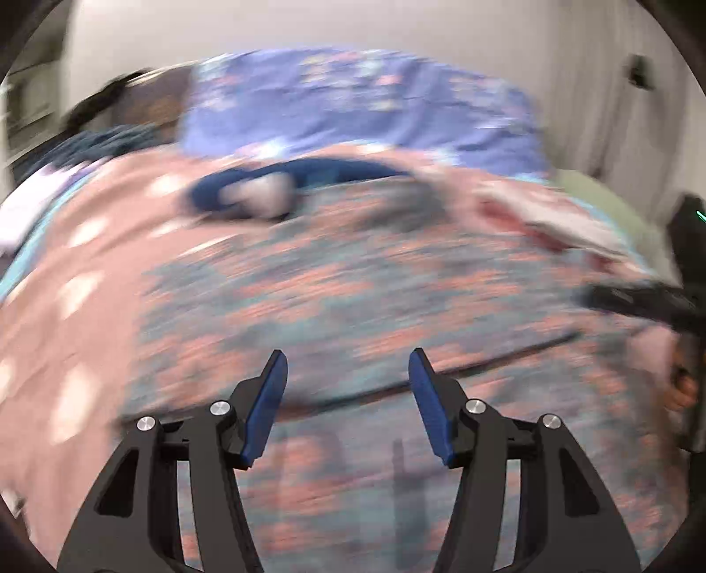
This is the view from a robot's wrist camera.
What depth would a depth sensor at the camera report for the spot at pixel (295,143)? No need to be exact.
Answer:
~81 centimetres.
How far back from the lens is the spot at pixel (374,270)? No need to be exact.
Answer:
~24 centimetres.
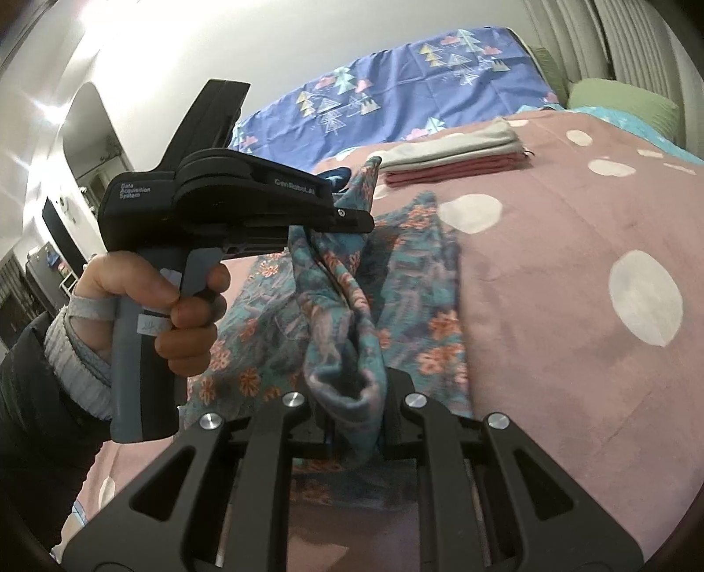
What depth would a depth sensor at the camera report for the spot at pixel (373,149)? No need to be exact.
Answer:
~69 centimetres.
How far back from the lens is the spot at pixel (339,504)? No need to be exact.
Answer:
~10 centimetres.
